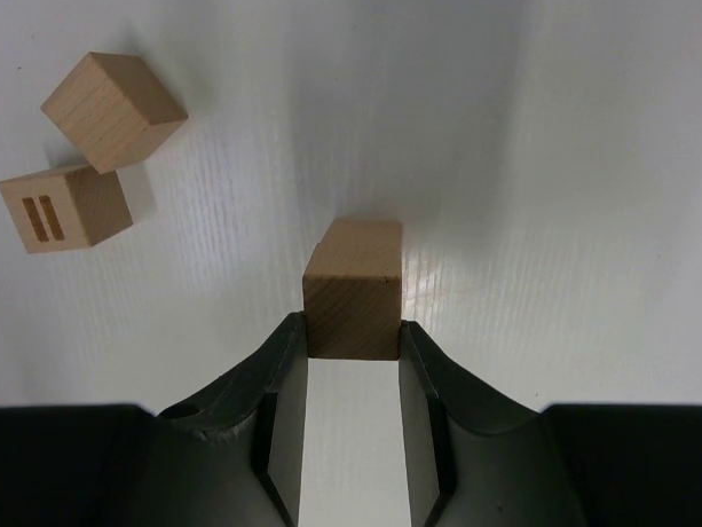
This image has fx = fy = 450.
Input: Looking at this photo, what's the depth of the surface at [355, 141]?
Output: 176 mm
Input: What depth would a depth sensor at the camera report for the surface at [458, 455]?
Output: 60 mm
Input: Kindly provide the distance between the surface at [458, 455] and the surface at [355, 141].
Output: 138 mm
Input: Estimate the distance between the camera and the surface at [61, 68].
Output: 182 mm
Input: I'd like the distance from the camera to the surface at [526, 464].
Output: 45 mm
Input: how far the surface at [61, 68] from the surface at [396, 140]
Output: 138 mm
